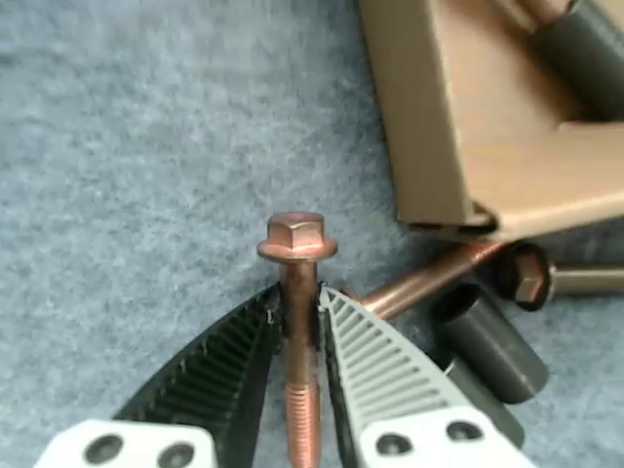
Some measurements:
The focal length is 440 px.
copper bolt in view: yes
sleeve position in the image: (492,345)
